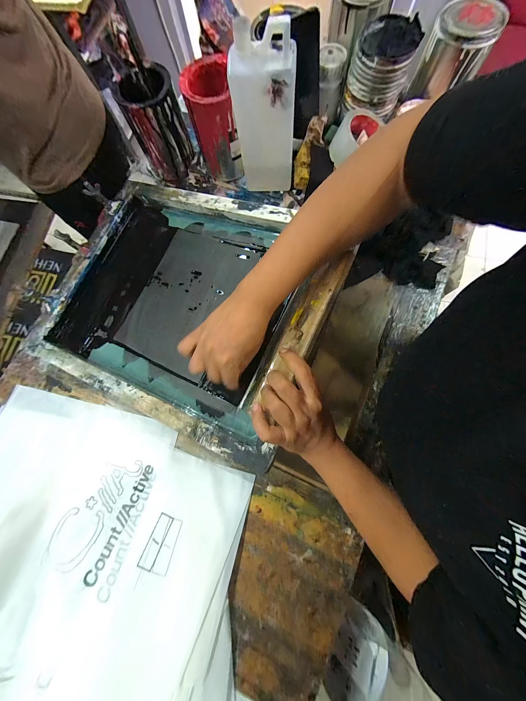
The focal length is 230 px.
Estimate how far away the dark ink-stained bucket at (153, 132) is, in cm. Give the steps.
Endpoints: (145, 65), (184, 187)
Actual span ≈ 26.4 cm
Apparent span = √((184 − 145)² + (187 − 65)²) = 128 px
Distance from the camera = focal length × actual span / apparent span = 230 × 26.4 / 128 = 47.4 cm
